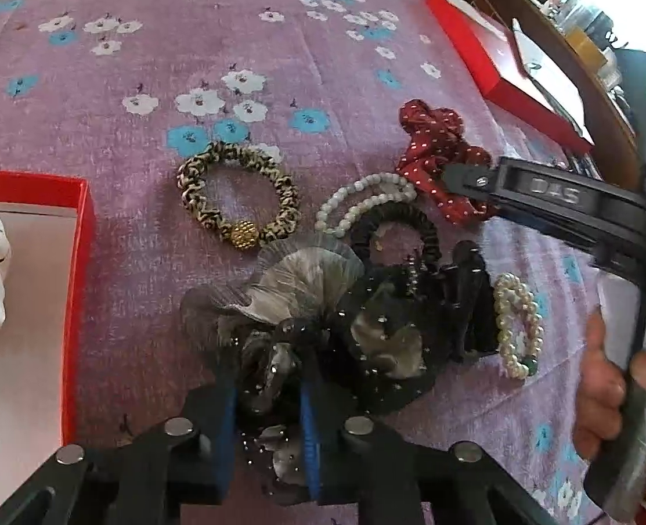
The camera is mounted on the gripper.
What's the depth of the point at <381, 170> in this frame? I need it in mm. Roughly is fine.
219 mm

the camera and the point at <529, 124> more than 200 mm apart? True or false?
True

Pick the nearer of the point at <399, 31> and the point at <495, 265>.
The point at <495, 265>

